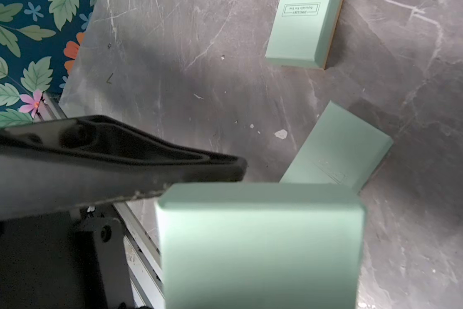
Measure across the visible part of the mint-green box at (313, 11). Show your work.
Physical size ≈ 5.2 cm
Edges: (279, 3), (337, 18)
Size in the image = √((337 − 279)² + (18 − 3)²) = 60 px
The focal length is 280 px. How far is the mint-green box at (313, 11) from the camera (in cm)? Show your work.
Distance = focal length × physical size ÷ size in the image = 280 × 5.2 ÷ 60 = 24.3 cm
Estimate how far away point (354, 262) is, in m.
0.071
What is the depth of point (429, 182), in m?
0.196
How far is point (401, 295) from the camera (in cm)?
19.7
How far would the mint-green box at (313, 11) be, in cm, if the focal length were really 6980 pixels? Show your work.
Distance = focal length × physical size ÷ size in the image = 6980 × 5.2 ÷ 60 = 604.9 cm
